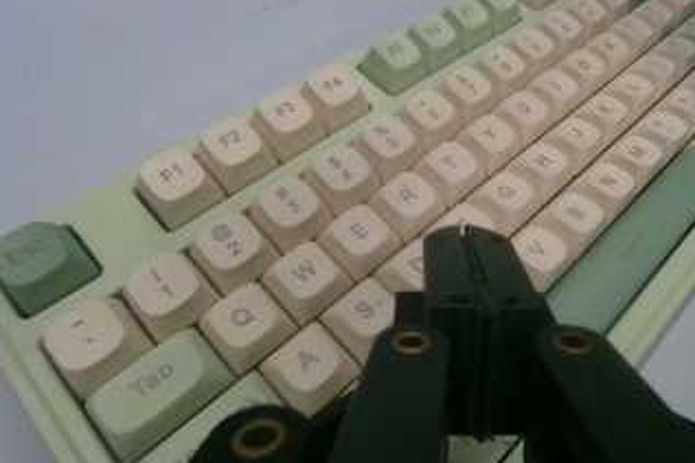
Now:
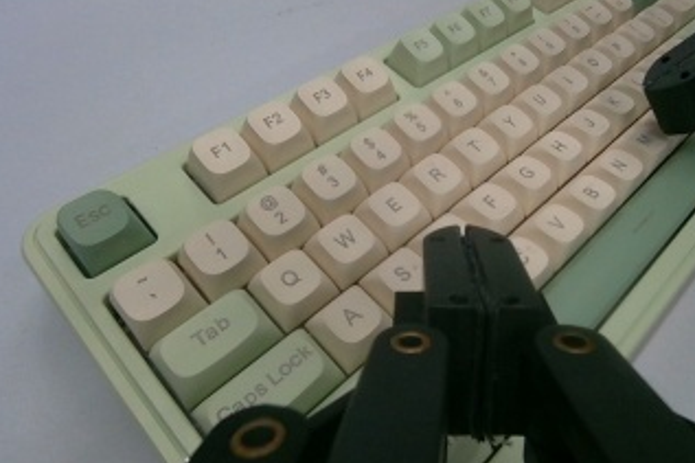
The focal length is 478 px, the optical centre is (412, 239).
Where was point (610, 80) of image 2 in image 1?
[602, 83]
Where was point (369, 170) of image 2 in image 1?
[334, 192]
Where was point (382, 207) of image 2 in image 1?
[346, 234]
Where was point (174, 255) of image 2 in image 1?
[117, 292]
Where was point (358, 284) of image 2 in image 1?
[318, 320]
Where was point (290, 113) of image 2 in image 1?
[249, 130]
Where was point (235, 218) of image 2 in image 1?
[186, 249]
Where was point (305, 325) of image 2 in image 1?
[259, 368]
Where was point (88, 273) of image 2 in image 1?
[24, 312]
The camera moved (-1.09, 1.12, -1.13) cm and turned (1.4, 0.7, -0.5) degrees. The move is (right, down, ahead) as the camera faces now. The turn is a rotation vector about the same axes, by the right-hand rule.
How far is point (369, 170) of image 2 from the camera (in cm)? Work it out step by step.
Match in image 1: (334, 192)
Lens distortion: small
Without the rotation = (334, 192) rotated by (-1.4, -0.7, 0.5) degrees = (329, 203)
Shift in x = 329 - 369 = -40 px
Pixels from centre = 329 - 412 = -83 px
Depth = (focal length · move right - pixels from centre · move ahead) / shift = (478 · (-1.09) - (-83) · (-1.13)) / (-40) = (-521.02 - 93.79) / (-40) = -614.81 / (-40) = 15.4 cm
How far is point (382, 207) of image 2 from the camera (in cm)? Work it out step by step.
Match in image 1: (346, 234)
Lens distortion: small
Without the rotation = (346, 234) rotated by (-1.4, -0.7, 0.5) degrees = (340, 245)
Shift in x = 340 - 382 = -42 px
Pixels from centre = 340 - 412 = -72 px
Depth = (focal length · move right - pixels from centre · move ahead) / shift = (478 · (-1.09) - (-72) · (-1.13)) / (-42) = (-521.02 - 81.36) / (-42) = -602.38 / (-42) = 14.3 cm
